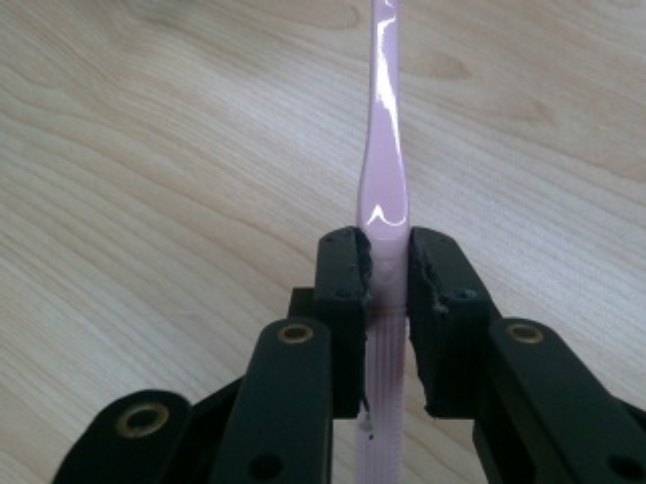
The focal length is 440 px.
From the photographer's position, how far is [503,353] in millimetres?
63

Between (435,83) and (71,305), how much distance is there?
17.8 cm

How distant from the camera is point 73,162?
0.20 metres

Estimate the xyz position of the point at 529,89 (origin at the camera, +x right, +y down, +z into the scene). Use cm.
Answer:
(8.1, -6.0, 16.7)

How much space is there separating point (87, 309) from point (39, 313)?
23 millimetres

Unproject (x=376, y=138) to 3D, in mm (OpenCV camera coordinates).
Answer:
(11, -20, 86)

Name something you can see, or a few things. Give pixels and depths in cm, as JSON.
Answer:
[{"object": "toothbrush", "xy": [382, 170], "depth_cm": 8.7}]

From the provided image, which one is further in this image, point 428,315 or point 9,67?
point 9,67

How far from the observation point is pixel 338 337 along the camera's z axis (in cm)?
7.3

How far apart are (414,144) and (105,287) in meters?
0.14

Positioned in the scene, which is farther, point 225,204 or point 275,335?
point 225,204

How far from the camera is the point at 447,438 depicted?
0.16 metres

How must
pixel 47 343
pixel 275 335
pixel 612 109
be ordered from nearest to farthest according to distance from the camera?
1. pixel 275 335
2. pixel 612 109
3. pixel 47 343

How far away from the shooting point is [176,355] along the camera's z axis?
18.2 centimetres

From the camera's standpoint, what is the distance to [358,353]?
0.241 ft

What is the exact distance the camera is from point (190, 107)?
0.631ft

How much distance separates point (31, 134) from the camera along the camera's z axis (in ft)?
0.67

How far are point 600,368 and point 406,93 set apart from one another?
127 mm
